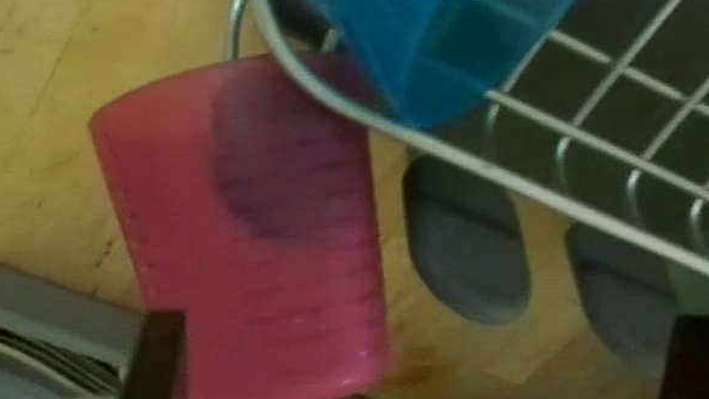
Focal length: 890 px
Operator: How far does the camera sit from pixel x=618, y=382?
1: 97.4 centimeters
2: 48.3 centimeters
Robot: 2
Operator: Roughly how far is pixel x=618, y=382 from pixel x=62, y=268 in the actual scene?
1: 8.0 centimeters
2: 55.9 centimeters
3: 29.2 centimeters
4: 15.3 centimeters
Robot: 3
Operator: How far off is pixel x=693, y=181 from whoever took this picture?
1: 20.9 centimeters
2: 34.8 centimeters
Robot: 2
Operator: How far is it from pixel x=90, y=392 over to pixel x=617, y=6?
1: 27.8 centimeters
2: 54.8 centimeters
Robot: 1
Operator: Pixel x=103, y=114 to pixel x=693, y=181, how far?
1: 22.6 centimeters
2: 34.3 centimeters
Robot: 1
